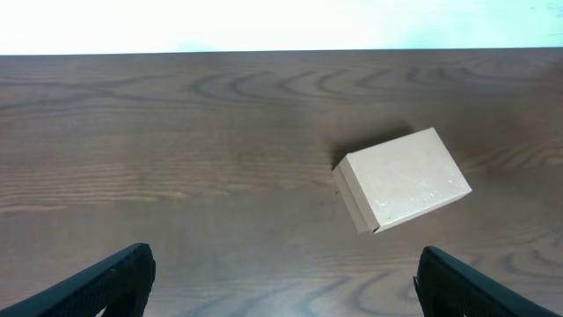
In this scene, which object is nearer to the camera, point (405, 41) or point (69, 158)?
point (69, 158)

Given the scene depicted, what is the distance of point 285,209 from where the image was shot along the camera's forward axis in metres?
0.570

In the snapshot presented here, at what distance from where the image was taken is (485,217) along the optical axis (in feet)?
2.014

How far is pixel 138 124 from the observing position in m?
0.604

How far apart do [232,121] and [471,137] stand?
1.889 ft

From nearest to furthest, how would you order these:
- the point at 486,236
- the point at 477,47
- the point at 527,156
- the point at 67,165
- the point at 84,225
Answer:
the point at 84,225, the point at 67,165, the point at 486,236, the point at 527,156, the point at 477,47

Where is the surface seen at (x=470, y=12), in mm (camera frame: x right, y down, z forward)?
(450, -351, 681)

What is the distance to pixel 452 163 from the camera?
1.749ft

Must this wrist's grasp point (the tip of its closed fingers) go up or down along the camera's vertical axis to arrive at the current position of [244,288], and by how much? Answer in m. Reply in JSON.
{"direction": "down", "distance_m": 0.197}

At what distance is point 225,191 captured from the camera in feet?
1.870

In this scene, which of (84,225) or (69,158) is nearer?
(84,225)

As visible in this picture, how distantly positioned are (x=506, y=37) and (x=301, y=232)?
79.0 cm

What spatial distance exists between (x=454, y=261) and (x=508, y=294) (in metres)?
0.017

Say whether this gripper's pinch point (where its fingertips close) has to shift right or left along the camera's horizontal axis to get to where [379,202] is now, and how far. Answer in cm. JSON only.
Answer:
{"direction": "right", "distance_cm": 16.5}

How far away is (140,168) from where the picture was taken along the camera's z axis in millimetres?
568

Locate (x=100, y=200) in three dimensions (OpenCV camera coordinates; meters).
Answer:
(-0.345, 0.079, 0.536)

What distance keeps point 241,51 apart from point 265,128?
219 mm

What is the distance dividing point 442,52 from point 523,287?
0.600m

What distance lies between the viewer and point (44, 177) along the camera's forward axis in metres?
0.540

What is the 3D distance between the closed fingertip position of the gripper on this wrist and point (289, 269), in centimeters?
46.5

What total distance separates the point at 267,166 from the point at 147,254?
1.664ft

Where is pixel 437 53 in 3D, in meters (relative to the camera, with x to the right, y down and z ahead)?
(0.429, -0.293, 0.790)

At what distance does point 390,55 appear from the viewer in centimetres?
76.5

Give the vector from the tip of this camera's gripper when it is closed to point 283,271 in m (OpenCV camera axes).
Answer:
(0.001, 0.174, 0.431)

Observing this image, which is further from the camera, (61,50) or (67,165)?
(61,50)

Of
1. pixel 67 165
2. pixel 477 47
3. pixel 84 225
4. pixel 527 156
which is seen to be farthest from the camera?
pixel 477 47

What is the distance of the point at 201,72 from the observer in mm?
673
